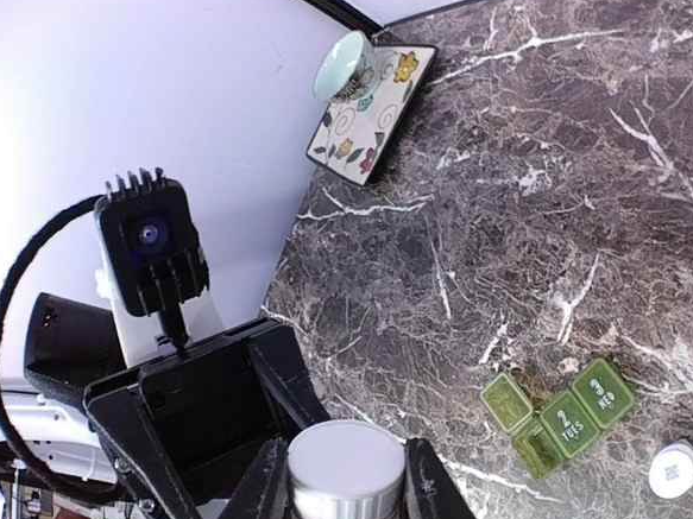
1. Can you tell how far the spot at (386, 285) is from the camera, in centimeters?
about 43.8 cm
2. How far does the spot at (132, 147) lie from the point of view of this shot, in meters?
about 0.548 m
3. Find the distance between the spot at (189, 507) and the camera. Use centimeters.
about 9.8 cm
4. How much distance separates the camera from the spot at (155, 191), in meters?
about 0.136 m
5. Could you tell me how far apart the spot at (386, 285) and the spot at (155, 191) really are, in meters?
about 0.327 m
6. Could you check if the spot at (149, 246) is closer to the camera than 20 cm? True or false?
true
